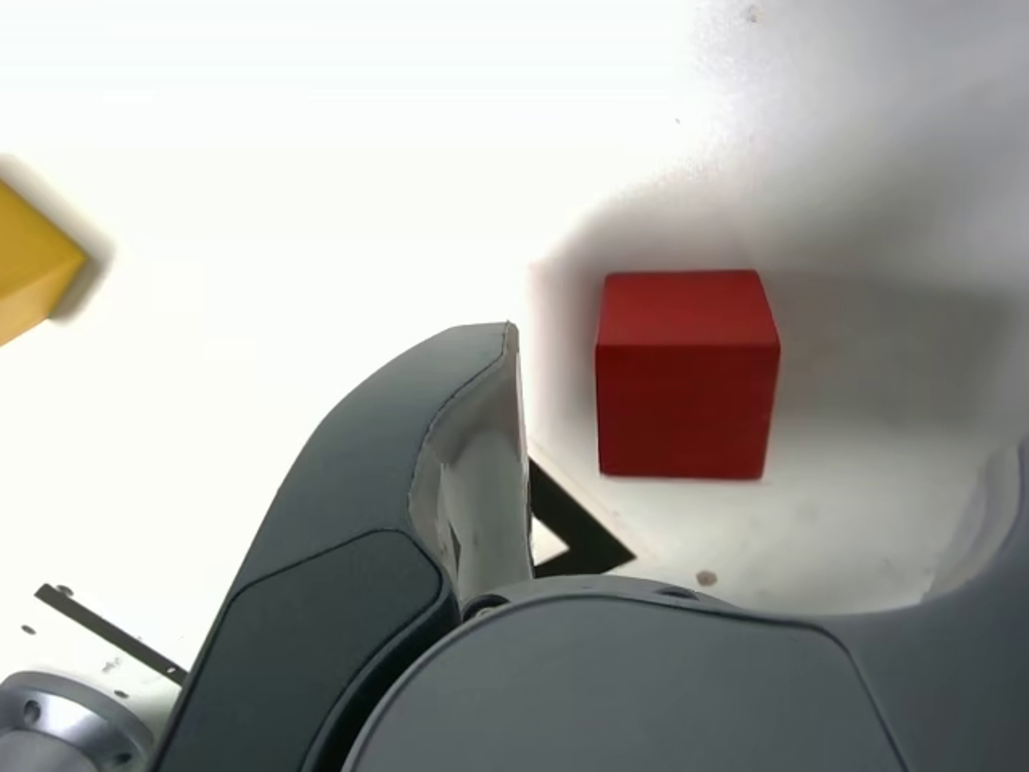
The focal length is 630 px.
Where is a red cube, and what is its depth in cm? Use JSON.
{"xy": [687, 372], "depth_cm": 14.2}
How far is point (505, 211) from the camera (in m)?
0.170
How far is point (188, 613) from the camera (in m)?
0.315
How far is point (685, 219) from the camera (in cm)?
16.2
